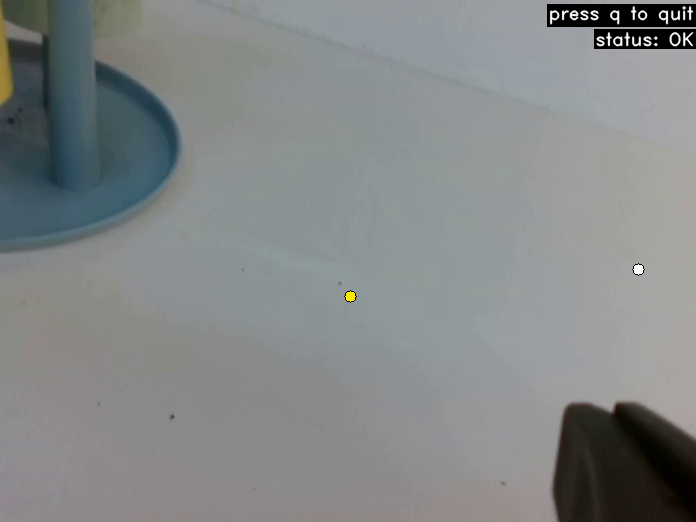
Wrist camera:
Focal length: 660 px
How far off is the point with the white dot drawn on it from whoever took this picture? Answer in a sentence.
Relative to the camera, the point with the white dot drawn on it sits at a depth of 43.6 centimeters.

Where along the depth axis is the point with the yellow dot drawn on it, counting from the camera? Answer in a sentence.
From where the picture was taken, the point with the yellow dot drawn on it is about 34.4 centimeters away.

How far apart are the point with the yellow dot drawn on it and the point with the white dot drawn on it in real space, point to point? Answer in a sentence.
The straight-line distance between the point with the yellow dot drawn on it and the point with the white dot drawn on it is 21.1 centimeters.

